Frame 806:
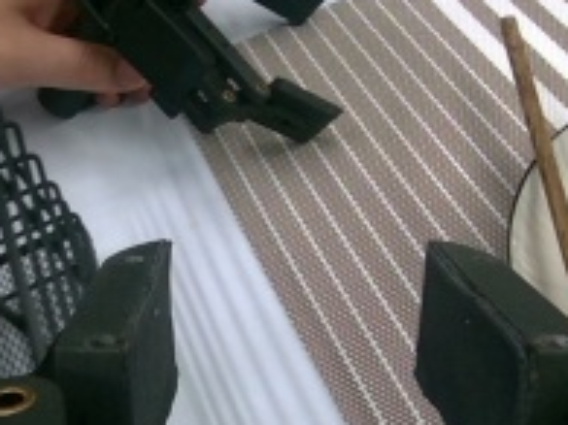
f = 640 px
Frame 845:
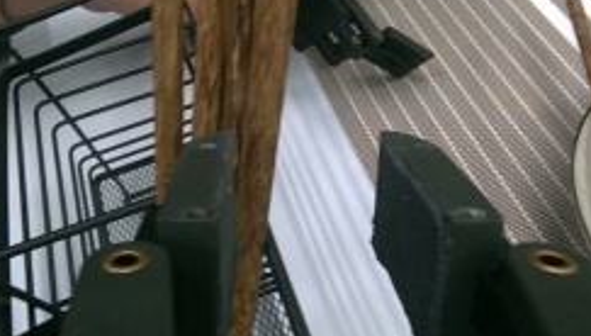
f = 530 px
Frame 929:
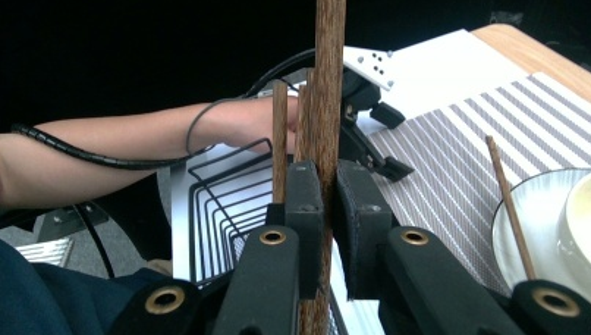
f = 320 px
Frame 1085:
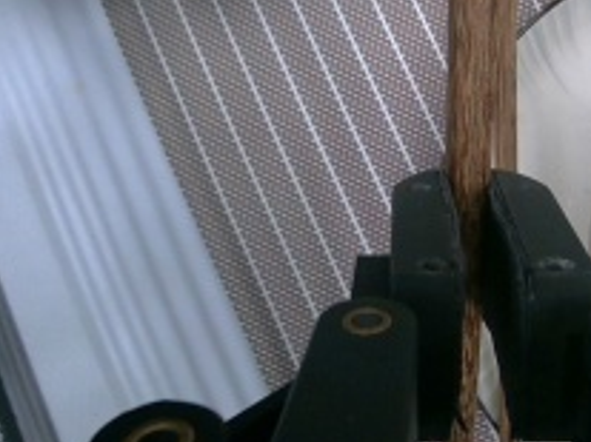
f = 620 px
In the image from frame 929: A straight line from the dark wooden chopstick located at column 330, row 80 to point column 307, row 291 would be 5.7 cm long.
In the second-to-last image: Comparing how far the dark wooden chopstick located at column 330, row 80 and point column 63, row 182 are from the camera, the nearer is the dark wooden chopstick located at column 330, row 80.
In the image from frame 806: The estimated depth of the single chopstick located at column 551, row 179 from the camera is 24.2 cm.
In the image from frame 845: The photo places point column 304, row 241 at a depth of 28.4 cm.
